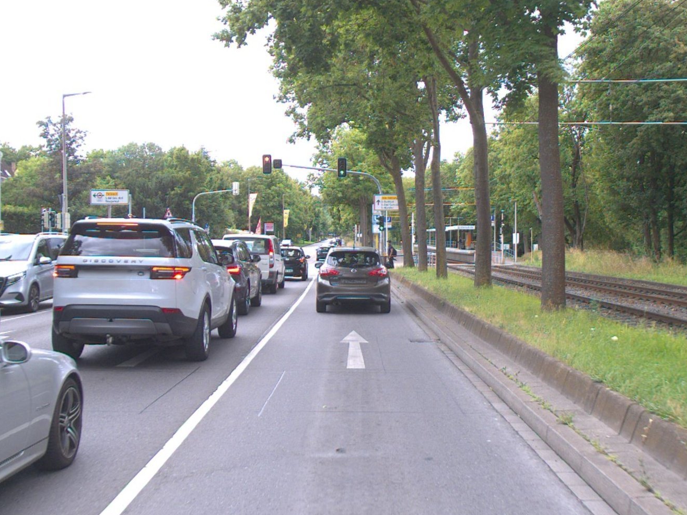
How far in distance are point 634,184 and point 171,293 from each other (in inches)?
1323

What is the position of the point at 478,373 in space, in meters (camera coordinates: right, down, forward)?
(1.67, 1.36, 10.36)

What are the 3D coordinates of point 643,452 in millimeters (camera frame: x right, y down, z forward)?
(2023, 1255, 5642)

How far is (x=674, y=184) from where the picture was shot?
135ft

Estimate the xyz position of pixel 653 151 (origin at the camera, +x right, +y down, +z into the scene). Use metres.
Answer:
(14.32, -4.67, 38.44)

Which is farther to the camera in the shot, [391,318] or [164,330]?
[391,318]

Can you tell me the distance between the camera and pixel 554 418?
696cm

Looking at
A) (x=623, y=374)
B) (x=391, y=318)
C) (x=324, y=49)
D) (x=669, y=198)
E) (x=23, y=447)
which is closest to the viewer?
(x=23, y=447)

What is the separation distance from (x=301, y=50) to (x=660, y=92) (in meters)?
25.0

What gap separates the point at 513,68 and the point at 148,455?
8946 mm

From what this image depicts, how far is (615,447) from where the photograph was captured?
18.9ft

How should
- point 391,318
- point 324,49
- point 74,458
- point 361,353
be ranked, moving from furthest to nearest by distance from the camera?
point 391,318, point 324,49, point 361,353, point 74,458

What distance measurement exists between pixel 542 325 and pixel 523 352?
4.19ft

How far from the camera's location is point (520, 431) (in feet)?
23.2

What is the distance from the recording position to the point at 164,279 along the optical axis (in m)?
10.6

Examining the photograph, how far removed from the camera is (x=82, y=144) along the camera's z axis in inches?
3108

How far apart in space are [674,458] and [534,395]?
8.37ft

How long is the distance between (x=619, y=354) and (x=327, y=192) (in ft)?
220

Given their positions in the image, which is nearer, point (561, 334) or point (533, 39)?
point (561, 334)

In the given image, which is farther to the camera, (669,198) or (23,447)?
(669,198)

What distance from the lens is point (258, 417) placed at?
25.2ft

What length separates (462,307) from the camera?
16262 mm

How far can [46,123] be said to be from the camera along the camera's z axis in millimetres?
78240
